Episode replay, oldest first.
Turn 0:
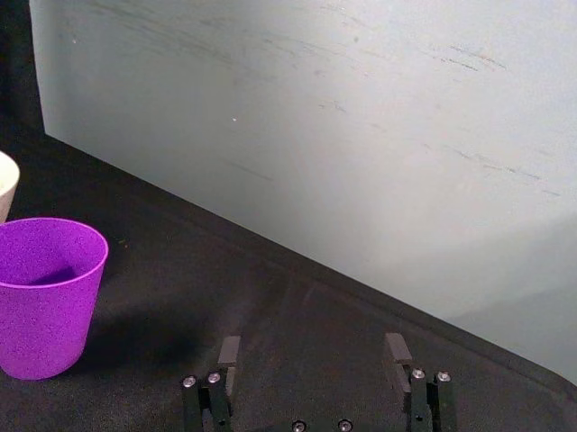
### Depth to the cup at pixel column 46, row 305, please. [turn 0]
17.7 centimeters.

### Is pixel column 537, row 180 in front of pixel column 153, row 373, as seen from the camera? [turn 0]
No.

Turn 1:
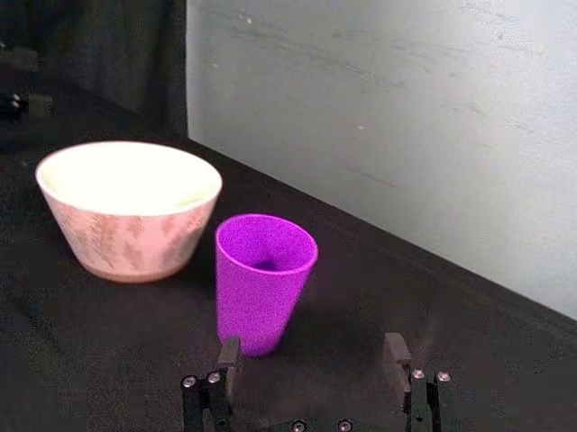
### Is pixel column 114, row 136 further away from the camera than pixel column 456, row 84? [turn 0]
Yes.

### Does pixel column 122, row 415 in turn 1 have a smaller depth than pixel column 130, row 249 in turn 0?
Yes.

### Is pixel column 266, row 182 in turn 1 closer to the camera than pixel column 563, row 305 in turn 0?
Yes.

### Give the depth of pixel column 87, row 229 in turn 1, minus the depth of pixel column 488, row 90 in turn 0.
-33.0 centimeters.

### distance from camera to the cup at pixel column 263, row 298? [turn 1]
20.8 centimeters.

